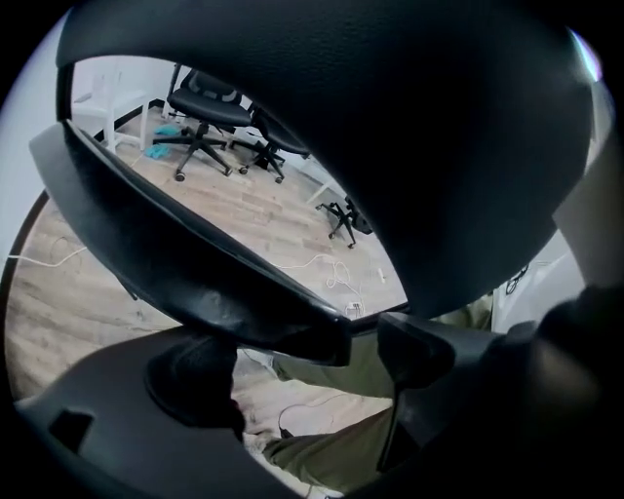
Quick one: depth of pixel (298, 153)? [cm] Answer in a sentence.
From the viewpoint of this photo, pixel (298, 153) is 127cm away.
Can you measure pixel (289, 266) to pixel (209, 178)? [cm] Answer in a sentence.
Going straight from pixel (289, 266) to pixel (209, 178) covers 93cm.
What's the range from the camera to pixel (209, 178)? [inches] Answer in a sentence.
The range from the camera to pixel (209, 178) is 37in.
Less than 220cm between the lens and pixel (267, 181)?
Yes
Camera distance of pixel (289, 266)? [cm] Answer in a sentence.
Pixel (289, 266) lies at roughly 110cm from the camera.
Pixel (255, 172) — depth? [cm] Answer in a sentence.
Along the camera's viewing axis, pixel (255, 172) is 133cm out.
